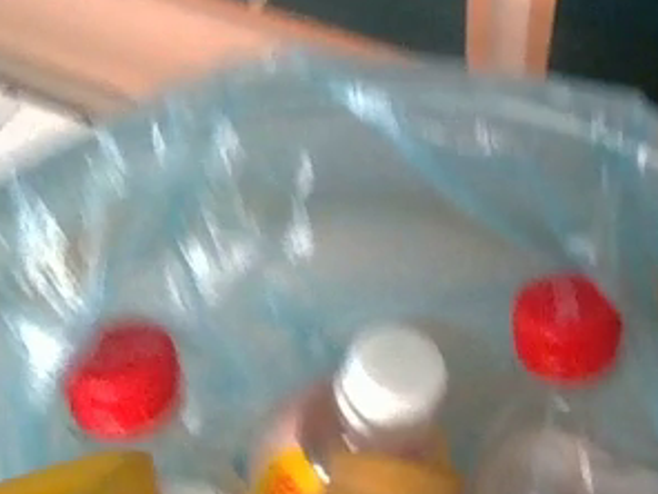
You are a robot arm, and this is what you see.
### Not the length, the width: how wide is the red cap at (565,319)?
around 3.0 centimeters

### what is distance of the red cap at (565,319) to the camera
around 24.2 centimeters

